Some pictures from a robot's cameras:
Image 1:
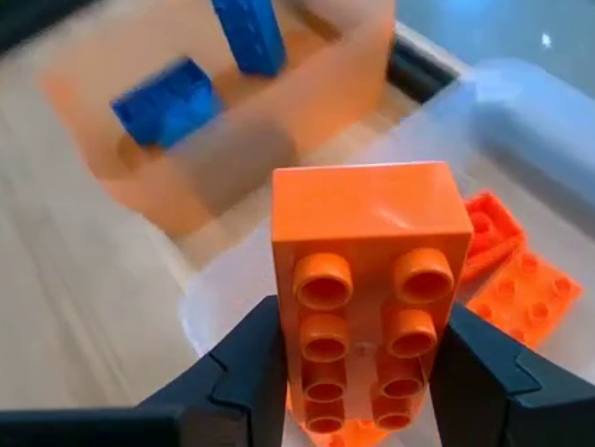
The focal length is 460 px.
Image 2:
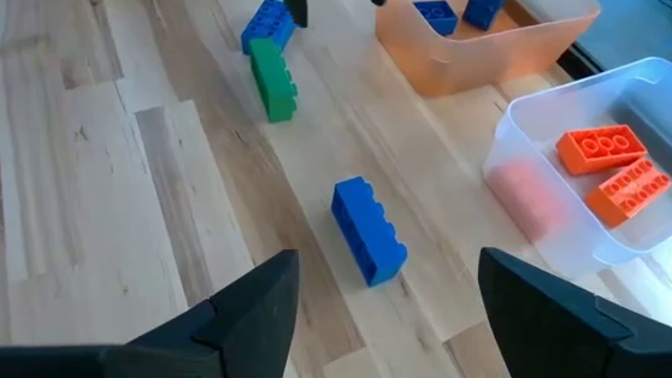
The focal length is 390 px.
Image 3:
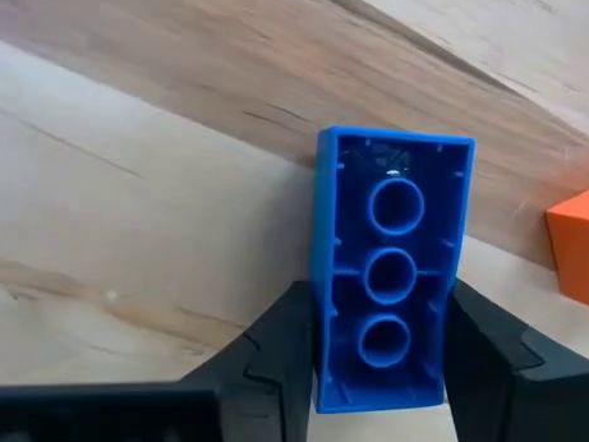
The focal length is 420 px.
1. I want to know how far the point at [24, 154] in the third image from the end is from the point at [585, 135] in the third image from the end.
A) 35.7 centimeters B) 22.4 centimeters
A
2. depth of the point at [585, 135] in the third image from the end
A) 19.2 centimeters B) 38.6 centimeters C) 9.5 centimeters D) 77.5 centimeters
A
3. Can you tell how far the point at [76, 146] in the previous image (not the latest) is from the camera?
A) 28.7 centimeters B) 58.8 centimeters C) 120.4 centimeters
A
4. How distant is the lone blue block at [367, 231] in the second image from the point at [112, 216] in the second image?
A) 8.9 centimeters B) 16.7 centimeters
B
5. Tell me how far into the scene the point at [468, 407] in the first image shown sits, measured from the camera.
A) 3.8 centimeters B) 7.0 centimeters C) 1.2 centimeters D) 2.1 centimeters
B
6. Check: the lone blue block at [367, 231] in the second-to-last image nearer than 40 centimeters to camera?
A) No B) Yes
B
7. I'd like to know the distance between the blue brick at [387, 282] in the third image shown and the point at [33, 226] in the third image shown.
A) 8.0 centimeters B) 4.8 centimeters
A
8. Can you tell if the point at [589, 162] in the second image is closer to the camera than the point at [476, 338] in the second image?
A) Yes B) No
B
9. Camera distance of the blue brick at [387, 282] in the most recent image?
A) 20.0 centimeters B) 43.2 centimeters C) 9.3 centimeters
C
